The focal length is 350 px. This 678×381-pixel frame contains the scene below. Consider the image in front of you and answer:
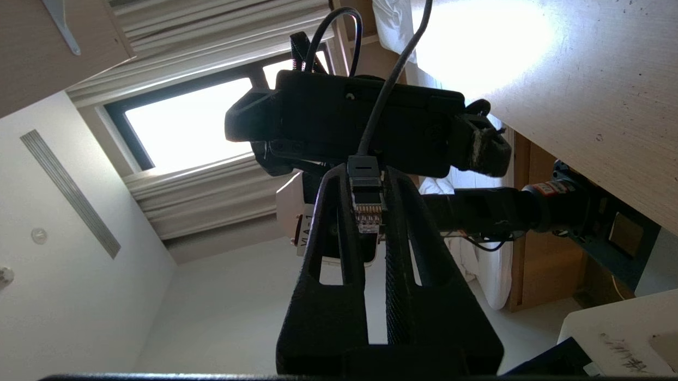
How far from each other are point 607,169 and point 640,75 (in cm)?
12.8

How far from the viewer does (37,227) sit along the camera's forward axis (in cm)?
234.0

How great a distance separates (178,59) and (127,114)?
2.609 feet

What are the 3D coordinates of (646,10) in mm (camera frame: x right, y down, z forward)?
(304, -178, 348)

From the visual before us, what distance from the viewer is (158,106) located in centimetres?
317.3

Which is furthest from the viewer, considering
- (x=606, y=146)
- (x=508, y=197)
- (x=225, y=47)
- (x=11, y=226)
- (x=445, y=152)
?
(x=225, y=47)

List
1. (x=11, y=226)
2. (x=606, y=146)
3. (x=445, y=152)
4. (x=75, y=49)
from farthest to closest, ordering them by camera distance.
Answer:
(x=11, y=226) → (x=75, y=49) → (x=606, y=146) → (x=445, y=152)

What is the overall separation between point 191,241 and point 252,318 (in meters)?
1.350

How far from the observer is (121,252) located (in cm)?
306.2

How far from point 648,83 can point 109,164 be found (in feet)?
12.116

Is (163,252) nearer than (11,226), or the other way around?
(11,226)

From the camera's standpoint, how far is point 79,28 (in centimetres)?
85.3

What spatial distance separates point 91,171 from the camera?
293.4 centimetres

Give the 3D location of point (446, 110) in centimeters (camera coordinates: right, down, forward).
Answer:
(6.2, -4.7, 20.4)

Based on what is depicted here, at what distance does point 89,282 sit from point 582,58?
10.658 ft

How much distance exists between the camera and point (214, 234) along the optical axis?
3742mm

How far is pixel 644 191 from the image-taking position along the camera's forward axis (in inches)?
15.90

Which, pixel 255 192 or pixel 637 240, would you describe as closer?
pixel 637 240

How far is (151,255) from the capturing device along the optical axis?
3457mm

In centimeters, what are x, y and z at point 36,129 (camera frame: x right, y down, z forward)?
(-203.2, -40.8, 232.9)

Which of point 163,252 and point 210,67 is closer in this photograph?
point 210,67

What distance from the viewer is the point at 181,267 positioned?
3.752 meters

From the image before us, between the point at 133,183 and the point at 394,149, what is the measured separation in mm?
3772
